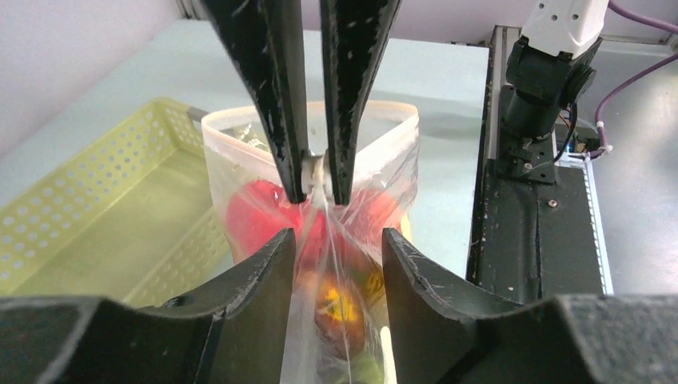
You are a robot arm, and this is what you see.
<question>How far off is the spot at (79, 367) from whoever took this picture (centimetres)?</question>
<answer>about 3.3 centimetres</answer>
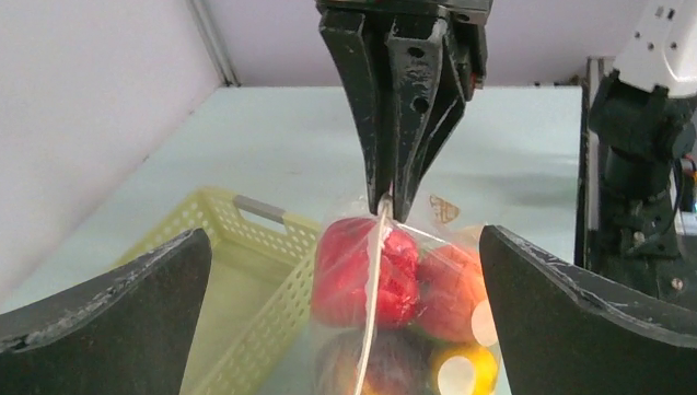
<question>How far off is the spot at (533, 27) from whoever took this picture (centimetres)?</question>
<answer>about 76.2 centimetres</answer>
